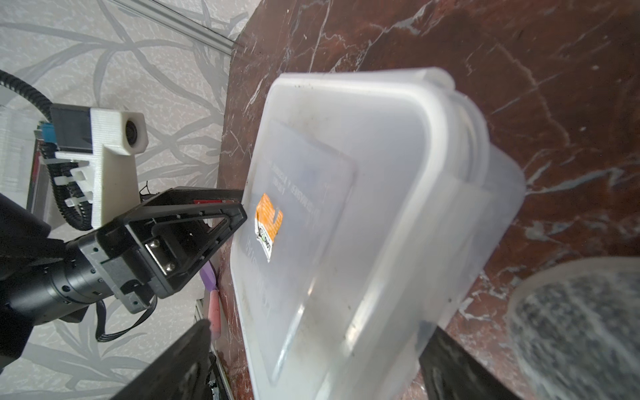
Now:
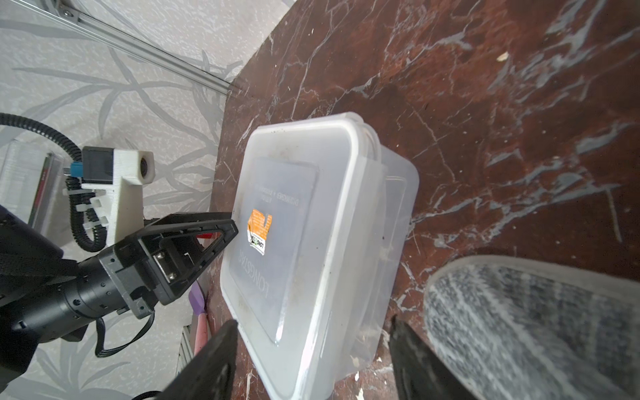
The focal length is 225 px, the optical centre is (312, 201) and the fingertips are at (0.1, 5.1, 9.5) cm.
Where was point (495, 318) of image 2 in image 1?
out of view
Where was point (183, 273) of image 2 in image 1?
[183, 263]
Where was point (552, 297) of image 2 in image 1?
out of view
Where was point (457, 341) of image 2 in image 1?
[574, 381]
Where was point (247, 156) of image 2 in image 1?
[264, 119]
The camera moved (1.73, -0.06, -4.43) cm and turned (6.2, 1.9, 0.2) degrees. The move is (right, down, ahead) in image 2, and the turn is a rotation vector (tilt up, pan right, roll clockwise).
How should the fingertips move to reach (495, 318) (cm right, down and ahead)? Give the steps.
Same point in image 1: out of view, so can't triangulate
Estimated depth ≈ 11.0 cm
Right of the camera ≈ 9.0 cm
Down from the camera ≈ 5.4 cm
From the fingertips = (right, down, depth) − fingertips = (9.0, 5.4, 11.0) − (0.1, 5.1, 9.5) = (8.9, 0.3, 1.5) cm
Is that point where the fingertips would close? no
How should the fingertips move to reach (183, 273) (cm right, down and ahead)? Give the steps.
Same point in image 1: (183, 263)
Lens distortion: small, but non-square pixels can throw off triangulation
Estimated depth ≈ 21.2 cm
Right of the camera ≈ -12.2 cm
Down from the camera ≈ 6.3 cm
From the fingertips = (right, down, depth) − fingertips = (-12.2, 6.3, 21.2) − (0.1, 5.1, 9.5) = (-12.3, 1.2, 11.7) cm
Is that point where the fingertips would close? no
